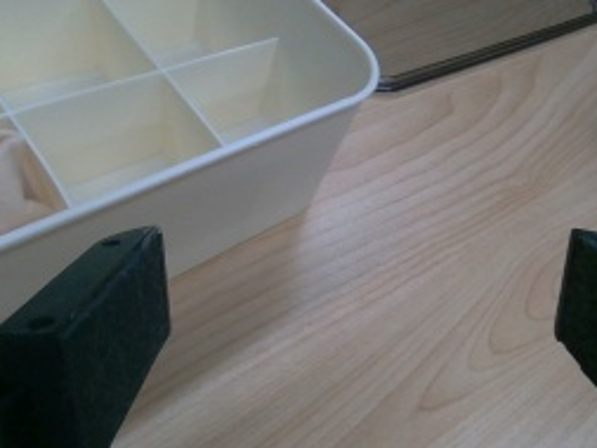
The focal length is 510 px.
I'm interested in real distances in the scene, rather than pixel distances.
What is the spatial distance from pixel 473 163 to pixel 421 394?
141 mm

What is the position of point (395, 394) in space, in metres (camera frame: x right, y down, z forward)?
(0.038, 0.068, 0.201)

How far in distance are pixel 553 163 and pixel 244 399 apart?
231 mm

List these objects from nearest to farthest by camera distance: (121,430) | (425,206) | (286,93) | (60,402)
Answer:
(60,402)
(121,430)
(286,93)
(425,206)

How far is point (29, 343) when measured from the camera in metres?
0.064

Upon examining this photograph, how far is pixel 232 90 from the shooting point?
235 millimetres

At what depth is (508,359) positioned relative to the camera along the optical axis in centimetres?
22.1

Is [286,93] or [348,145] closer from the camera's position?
[286,93]

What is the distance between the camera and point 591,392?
0.724 feet

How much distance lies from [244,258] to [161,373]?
58 millimetres

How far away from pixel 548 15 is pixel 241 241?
13.45 inches

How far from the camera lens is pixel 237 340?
20.0cm

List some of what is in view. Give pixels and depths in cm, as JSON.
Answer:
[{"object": "cream divided tray", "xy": [286, 166], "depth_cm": 18.3}]

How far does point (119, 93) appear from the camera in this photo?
0.195m

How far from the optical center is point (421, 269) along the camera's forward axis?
0.238 metres

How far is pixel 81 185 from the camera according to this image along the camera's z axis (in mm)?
218

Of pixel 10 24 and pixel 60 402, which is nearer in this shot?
pixel 60 402

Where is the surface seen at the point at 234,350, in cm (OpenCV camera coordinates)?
(-2.4, 4.8, 19.7)
